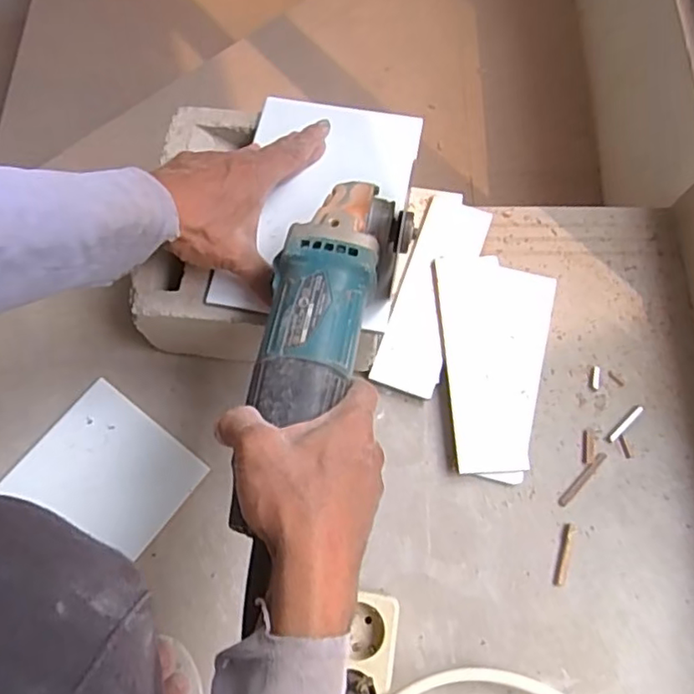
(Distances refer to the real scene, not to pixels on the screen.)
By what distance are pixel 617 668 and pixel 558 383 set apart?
22.6 centimetres

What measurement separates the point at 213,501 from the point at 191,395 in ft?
0.318

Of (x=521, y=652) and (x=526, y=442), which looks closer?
(x=521, y=652)

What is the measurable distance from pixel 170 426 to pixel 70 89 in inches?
37.67

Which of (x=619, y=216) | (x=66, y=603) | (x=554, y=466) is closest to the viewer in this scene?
(x=66, y=603)

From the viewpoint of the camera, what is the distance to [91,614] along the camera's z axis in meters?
0.150

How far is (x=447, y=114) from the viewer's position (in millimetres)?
835

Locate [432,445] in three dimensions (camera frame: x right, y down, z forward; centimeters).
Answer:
(7.4, 8.5, 52.1)

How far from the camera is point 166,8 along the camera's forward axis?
1166 millimetres

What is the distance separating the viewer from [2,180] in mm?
328

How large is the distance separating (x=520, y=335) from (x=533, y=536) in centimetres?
17.4

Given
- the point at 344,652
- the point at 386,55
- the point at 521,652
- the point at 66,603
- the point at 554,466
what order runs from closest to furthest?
the point at 66,603, the point at 344,652, the point at 521,652, the point at 554,466, the point at 386,55

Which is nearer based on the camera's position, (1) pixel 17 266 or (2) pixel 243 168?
(1) pixel 17 266

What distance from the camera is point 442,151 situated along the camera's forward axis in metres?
0.826

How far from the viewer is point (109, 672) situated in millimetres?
144

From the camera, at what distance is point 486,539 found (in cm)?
49.3

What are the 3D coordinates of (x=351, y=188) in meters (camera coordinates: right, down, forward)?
(0.003, -0.110, 0.419)

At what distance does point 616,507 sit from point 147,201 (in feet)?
1.410

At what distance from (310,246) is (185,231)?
8.6cm

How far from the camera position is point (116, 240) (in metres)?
0.377

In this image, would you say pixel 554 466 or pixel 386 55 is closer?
pixel 554 466

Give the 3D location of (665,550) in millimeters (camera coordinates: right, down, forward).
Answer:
(256, 163, 484)

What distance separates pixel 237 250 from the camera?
1.400 ft
